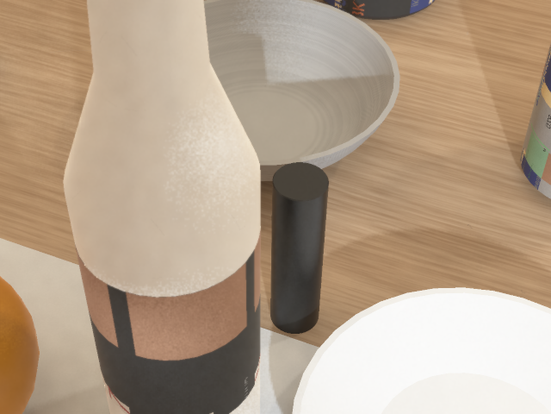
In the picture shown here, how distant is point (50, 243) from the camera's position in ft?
1.478

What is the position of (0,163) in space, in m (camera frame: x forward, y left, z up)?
(0.490, 0.145, 0.023)

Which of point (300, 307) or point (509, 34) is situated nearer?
point (300, 307)

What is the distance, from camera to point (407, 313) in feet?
1.311

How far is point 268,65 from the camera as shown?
535 mm

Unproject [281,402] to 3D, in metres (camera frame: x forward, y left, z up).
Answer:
(0.389, -0.003, -0.081)

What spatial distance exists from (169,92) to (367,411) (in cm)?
18.7

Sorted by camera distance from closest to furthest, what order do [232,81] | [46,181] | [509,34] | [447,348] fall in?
1. [447,348]
2. [46,181]
3. [232,81]
4. [509,34]

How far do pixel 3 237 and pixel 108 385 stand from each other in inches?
5.73

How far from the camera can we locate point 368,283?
0.436m

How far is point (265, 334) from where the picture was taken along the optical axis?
1.357 feet

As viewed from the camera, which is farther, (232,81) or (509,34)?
(509,34)

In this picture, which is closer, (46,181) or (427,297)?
(427,297)

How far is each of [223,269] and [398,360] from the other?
0.453 ft

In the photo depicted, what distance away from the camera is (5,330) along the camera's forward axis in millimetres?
339

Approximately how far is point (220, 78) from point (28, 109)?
109mm

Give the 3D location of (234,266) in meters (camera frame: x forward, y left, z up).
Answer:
(0.286, 0.013, -0.018)

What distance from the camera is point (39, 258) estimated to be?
44.3 centimetres

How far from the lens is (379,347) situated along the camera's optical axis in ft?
1.287

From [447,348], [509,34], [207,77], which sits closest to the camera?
[207,77]

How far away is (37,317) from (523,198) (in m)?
0.247

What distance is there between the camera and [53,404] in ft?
1.269

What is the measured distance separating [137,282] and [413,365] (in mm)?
160
